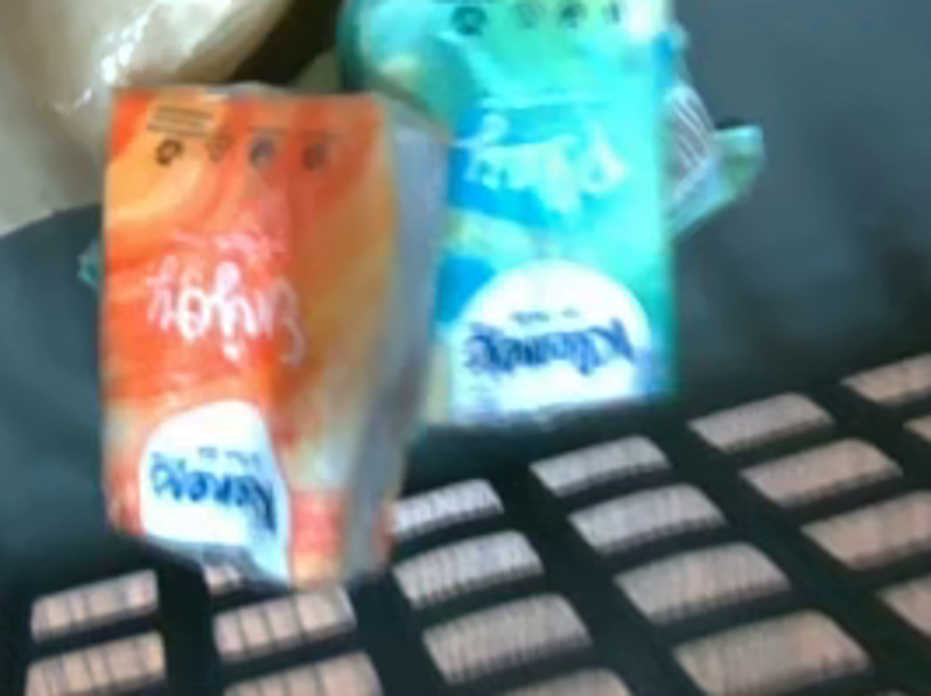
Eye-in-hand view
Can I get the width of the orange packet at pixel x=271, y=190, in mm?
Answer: 53 millimetres
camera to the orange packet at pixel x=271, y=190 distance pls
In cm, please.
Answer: 16.6 centimetres
